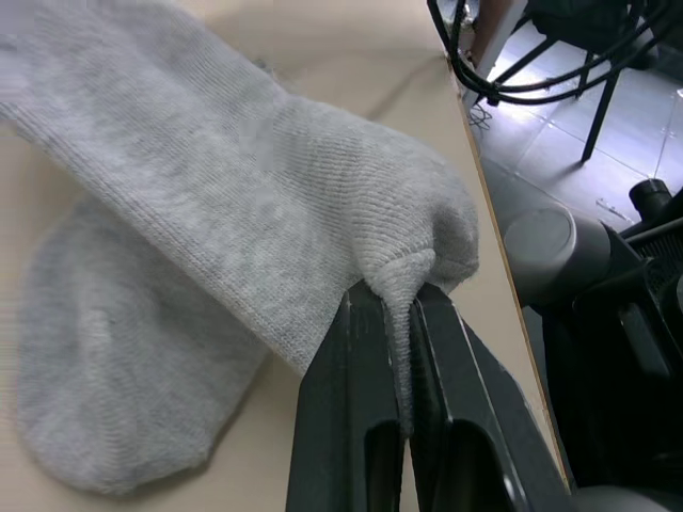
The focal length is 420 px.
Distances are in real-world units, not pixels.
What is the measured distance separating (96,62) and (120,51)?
11 millimetres

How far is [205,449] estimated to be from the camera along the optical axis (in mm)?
113

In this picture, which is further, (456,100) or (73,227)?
(456,100)

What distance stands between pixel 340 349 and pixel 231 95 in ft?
0.350

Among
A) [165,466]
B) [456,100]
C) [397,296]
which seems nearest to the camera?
[397,296]

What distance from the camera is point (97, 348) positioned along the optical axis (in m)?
0.113

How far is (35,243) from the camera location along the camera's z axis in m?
0.133

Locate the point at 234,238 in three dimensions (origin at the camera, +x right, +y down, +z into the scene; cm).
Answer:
(-2.6, -0.4, 10.4)

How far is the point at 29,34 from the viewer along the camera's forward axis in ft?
0.433

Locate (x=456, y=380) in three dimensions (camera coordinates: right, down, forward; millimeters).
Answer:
(17, 19, 63)

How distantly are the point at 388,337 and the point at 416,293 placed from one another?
0.042 ft

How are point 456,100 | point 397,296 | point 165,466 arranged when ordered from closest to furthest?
point 397,296, point 165,466, point 456,100

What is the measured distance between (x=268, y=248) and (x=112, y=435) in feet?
0.213

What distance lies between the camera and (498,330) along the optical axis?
6.09 inches

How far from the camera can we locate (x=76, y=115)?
12.0cm

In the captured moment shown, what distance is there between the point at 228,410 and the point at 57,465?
4.3 centimetres

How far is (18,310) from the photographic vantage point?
121mm

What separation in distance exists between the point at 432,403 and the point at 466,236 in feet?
0.160

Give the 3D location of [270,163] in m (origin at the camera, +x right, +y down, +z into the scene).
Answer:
(-0.020, -0.026, 0.117)

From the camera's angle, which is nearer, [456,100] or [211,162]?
[211,162]

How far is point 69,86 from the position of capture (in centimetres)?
12.6

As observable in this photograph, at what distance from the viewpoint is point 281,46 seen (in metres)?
0.239
